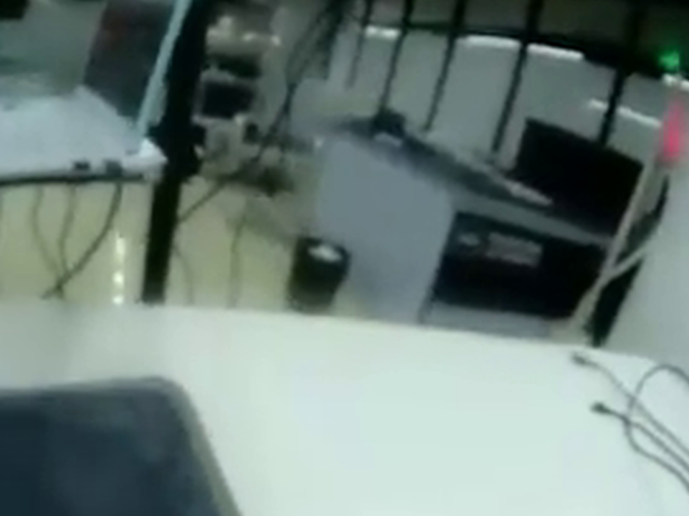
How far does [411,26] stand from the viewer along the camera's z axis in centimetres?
518.9

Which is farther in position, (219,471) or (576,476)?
(576,476)

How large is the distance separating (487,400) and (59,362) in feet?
1.205

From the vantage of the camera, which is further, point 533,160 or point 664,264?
point 533,160

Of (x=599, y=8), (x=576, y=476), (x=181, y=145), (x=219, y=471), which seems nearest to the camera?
(x=219, y=471)

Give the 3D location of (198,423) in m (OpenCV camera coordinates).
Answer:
(-0.090, 0.103, 0.314)

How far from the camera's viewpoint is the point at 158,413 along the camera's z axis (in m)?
0.310

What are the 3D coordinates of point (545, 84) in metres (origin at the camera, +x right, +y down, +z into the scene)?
(1.579, -1.385, 3.813)

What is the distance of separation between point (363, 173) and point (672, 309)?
1.540 m

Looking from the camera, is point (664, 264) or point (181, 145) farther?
point (664, 264)

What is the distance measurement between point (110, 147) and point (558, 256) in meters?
2.180

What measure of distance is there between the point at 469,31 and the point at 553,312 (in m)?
3.117

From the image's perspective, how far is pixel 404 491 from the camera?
1.052 ft

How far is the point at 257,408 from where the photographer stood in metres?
0.355

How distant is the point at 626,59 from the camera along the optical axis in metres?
3.146

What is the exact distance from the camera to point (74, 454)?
255mm

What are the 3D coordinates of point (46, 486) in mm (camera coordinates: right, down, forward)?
(-152, 115, 226)

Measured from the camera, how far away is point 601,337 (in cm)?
243.8

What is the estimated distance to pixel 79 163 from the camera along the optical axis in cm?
37.2

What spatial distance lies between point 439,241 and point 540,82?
2540mm

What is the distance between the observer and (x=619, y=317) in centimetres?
237.0

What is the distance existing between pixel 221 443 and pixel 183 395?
1.80 inches

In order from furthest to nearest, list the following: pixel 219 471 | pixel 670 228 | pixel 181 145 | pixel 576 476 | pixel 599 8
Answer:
1. pixel 599 8
2. pixel 670 228
3. pixel 181 145
4. pixel 576 476
5. pixel 219 471
